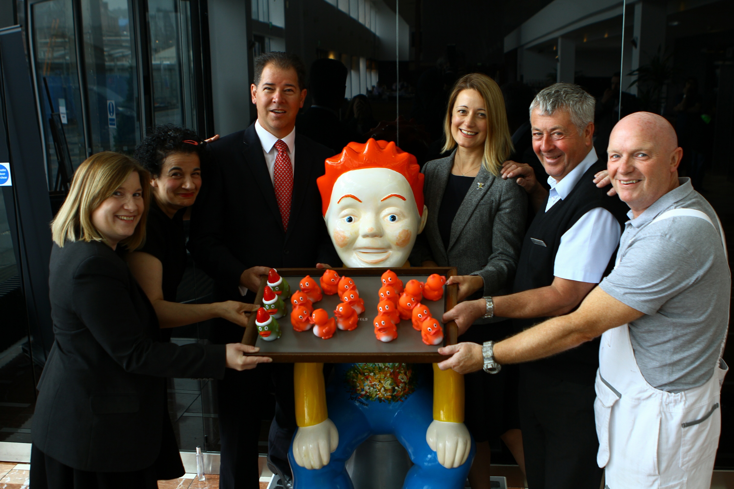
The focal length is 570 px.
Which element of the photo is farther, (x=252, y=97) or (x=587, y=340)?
(x=252, y=97)

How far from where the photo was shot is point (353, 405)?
2.28 metres

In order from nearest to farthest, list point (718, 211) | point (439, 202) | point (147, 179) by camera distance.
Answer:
1. point (147, 179)
2. point (439, 202)
3. point (718, 211)

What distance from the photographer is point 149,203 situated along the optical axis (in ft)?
6.84

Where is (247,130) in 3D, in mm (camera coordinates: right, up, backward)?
(-566, 536, -2699)

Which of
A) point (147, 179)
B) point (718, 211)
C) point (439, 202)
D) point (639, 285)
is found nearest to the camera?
point (639, 285)

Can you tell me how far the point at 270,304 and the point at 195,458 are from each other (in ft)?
6.60

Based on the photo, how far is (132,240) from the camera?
6.81 ft

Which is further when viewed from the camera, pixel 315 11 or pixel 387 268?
pixel 315 11

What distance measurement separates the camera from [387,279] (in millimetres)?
2092

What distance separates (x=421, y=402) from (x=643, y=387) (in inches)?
31.8

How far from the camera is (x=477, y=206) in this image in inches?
98.6

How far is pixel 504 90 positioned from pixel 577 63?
0.41m

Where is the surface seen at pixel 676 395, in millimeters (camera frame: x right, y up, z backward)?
(965, -470, -1784)

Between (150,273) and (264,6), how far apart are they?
67.2 inches

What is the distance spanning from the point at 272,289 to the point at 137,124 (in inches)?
72.1

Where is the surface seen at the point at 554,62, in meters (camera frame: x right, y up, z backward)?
(1.01, 0.98, -3.09)

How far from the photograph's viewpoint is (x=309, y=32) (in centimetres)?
318

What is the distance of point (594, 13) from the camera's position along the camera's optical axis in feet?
9.87

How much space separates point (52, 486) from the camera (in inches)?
77.7

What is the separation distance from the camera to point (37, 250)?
337 cm

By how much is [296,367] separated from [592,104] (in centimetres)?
156

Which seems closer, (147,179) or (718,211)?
(147,179)
